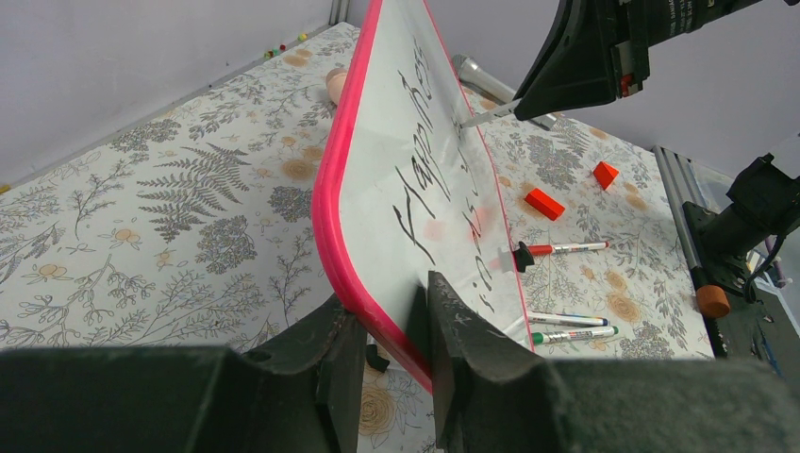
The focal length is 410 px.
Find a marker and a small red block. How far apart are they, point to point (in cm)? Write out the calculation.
Marker: at (568, 335), depth ≈ 40.3 cm
Small red block: at (537, 198), depth ≈ 55.7 cm
Gap across the image ≈ 15.0 cm
Depth gap = 55.7 - 40.3 = 15.4 cm
Straight-line distance = sqrt(gap across the image^2 + depth gap^2) = sqrt(15.0^2 + 15.4^2) = 21.5 cm
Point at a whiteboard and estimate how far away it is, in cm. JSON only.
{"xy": [409, 212], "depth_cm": 16.3}
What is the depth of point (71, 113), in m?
0.407
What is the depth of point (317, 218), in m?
0.102
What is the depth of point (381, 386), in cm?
32.3
